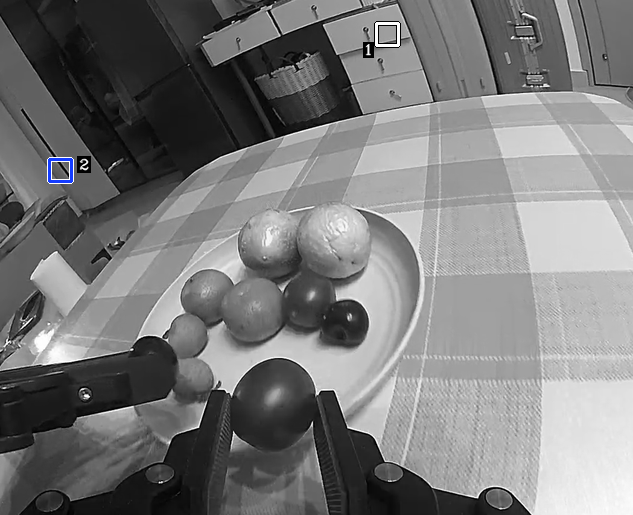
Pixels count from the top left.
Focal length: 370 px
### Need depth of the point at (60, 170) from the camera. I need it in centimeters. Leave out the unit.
269.2

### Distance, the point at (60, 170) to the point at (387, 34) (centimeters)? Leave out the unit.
289.5

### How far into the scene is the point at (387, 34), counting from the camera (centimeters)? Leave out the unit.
136.4

